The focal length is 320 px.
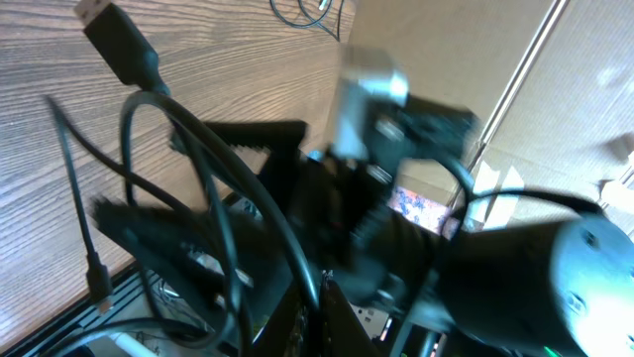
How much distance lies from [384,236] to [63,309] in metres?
0.442

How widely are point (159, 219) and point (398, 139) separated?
9.6 cm

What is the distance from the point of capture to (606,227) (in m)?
0.117

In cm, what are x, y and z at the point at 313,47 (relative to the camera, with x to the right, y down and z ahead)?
(-1.0, -28.7, 70.0)

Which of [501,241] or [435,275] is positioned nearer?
[501,241]

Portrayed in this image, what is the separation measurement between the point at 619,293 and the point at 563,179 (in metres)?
0.847

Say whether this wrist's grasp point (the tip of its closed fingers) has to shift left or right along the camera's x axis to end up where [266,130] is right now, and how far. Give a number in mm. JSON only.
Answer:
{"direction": "left", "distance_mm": 28}

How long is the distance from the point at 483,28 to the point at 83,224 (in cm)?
84.5

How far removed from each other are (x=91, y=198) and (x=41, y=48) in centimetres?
16.8

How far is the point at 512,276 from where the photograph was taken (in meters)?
0.116

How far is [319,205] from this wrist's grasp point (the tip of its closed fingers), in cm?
5.0

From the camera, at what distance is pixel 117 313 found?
45.5 centimetres

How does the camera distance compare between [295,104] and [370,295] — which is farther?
[295,104]

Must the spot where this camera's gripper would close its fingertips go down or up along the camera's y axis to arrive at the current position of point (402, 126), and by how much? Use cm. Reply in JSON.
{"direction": "up", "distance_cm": 5.1}

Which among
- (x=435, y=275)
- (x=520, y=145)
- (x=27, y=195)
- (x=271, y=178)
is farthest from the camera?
(x=520, y=145)

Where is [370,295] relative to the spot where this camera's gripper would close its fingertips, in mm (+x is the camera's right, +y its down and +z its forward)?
(26, 22, 58)

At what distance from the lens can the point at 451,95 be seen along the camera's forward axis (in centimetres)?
81.9

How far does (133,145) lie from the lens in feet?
1.261

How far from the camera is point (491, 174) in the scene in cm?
85.7

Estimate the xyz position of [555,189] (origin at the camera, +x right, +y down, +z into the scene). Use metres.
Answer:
(0.601, 0.028, 0.807)

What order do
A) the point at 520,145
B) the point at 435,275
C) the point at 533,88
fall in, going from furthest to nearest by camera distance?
the point at 520,145 > the point at 533,88 > the point at 435,275

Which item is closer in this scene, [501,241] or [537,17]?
[501,241]

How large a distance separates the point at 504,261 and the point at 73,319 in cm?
48.1

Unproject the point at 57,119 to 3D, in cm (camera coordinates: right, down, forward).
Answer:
(-24.0, -5.5, 29.4)

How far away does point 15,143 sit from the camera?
0.893ft

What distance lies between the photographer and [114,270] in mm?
444

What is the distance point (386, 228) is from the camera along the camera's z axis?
0.518 ft
